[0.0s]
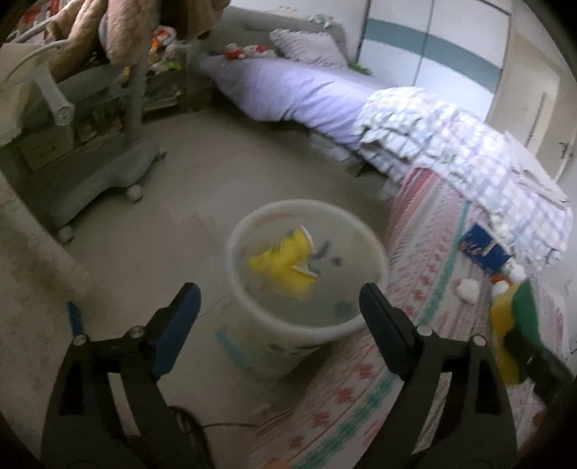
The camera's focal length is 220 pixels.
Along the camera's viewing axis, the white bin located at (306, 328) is 17.9cm out.
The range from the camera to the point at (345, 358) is 17.4cm.
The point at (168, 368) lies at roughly 6.5cm from the camera.
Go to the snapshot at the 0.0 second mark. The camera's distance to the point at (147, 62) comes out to 54.7cm.
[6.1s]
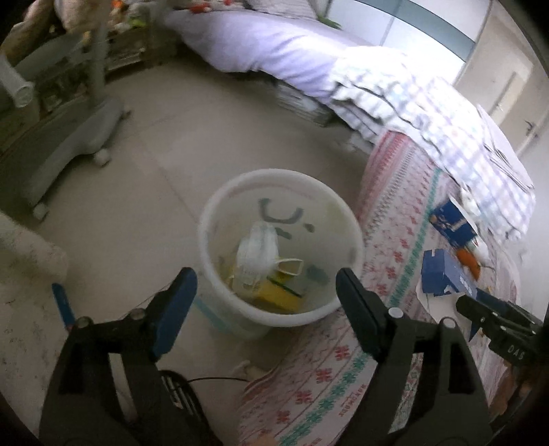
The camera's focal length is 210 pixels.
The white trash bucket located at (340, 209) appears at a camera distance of 25.4cm.
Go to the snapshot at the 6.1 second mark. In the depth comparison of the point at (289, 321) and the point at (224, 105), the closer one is the point at (289, 321).
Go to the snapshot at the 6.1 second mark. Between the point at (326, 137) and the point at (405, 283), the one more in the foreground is the point at (405, 283).
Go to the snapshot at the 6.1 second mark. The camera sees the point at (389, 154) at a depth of 34.0cm.
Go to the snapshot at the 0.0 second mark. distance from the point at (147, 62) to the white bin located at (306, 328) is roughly 95.0cm
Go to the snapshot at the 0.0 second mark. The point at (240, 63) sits 92.2cm from the camera.
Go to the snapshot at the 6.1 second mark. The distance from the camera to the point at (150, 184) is 56.2cm.
